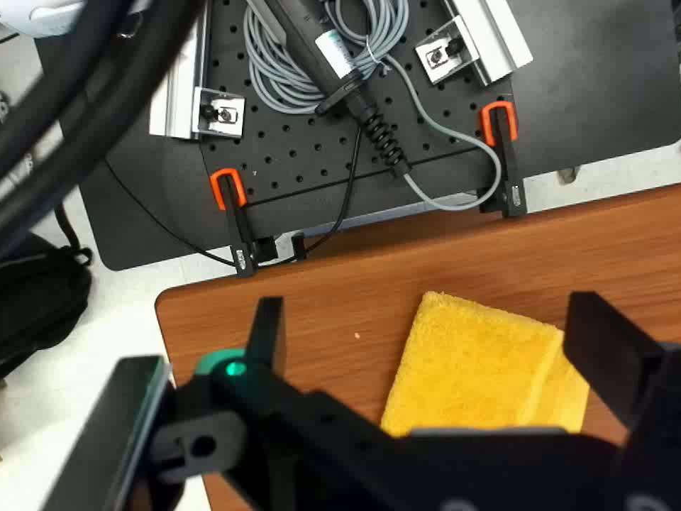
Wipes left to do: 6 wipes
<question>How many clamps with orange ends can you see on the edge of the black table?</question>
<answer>Two</answer>
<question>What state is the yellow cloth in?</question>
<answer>Folded and lying flat</answer>
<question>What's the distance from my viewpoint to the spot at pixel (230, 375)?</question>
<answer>I'd estimate 11.2 centimeters.</answer>
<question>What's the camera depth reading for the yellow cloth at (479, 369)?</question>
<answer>49.3 centimeters.</answer>
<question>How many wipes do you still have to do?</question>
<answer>You still have 6 wipes to do.</answer>
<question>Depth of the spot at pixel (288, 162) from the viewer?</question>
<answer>That's 52.5 centimeters.</answer>
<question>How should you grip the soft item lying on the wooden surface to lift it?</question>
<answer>Pinch the cloth firmly by an edge or fold and lift it straight up.</answer>
